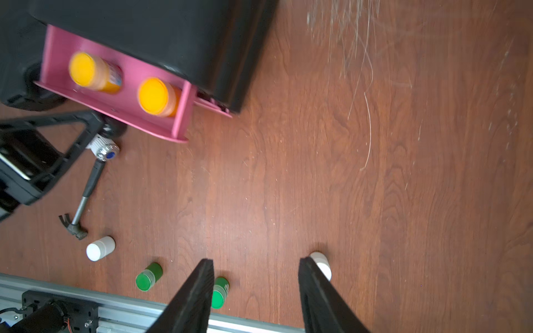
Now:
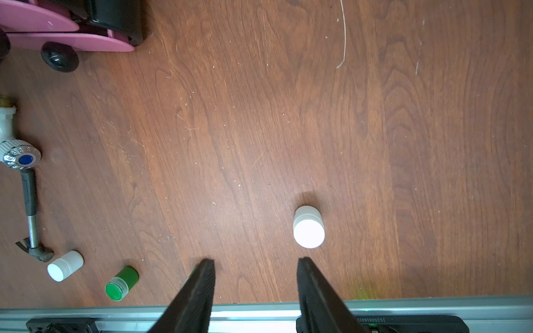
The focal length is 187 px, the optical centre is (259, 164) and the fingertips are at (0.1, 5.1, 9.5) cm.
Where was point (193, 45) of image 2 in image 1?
[271, 123]
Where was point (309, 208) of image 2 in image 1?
[320, 254]
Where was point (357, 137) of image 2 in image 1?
[363, 216]
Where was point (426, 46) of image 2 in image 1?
[413, 176]
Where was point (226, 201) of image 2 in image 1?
[260, 232]
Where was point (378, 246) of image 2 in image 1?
[362, 296]
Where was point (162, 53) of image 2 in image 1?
[247, 120]
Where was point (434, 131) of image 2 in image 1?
[410, 227]
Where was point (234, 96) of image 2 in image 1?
[289, 164]
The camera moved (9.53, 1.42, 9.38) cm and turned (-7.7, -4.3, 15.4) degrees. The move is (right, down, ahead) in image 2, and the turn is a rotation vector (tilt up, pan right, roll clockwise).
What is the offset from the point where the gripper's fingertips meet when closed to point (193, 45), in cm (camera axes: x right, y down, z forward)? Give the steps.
Same point in image 1: (271, 123)
Lens distortion: small
With the camera's turn undone = (271, 123) rotated by (7.7, 4.3, -15.4) degrees = (270, 92)
Shift in x = 270 - 193 = 77 px
Pixels from centre = 270 - 259 = 11 px
Depth = (focal length × move right - pixels from centre × move ahead) / shift = (187 × 9.53 - 11 × 9.38) / 77 = (1782.11 - 103.18) / 77 = 1678.93 / 77 = 21.8 cm
Right of the camera ≈ -7.7 cm
Down from the camera ≈ -12.9 cm
Offset = (right, down, depth) - fingertips = (-7.7, -12.9, 21.8) - (0.1, 5.1, 9.5) = (-7.8, -18.0, 12.3) cm
Between the fingers? no
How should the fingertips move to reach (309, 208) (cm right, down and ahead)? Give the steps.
Same point in image 1: (320, 254)
Lens distortion: small
With the camera's turn undone = (320, 254) rotated by (7.7, 4.3, -15.4) degrees = (351, 207)
Shift in x = 351 - 309 = 42 px
Pixels from centre = 351 - 259 = 92 px
Depth = (focal length × move right - pixels from centre × move ahead) / shift = (187 × 9.53 - 92 × 9.38) / 42 = (1782.11 - 862.96) / 42 = 919.15 / 42 = 21.9 cm
Right of the camera ≈ 5.9 cm
Down from the camera ≈ 4.8 cm
Offset = (right, down, depth) - fingertips = (5.9, 4.8, 21.9) - (0.1, 5.1, 9.5) = (5.8, -0.3, 12.4) cm
Between the fingers? no
